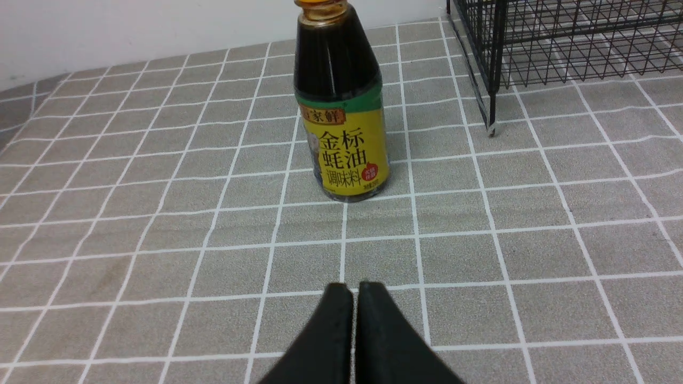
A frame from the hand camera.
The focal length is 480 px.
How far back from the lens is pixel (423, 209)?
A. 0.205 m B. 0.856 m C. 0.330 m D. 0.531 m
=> C
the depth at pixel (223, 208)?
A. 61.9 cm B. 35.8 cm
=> B
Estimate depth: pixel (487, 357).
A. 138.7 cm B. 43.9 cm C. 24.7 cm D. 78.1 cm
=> C
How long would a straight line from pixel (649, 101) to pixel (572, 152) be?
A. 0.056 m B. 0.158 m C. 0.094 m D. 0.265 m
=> C
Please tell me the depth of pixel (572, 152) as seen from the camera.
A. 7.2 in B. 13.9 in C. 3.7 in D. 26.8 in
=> B
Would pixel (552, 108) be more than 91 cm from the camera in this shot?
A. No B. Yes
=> A
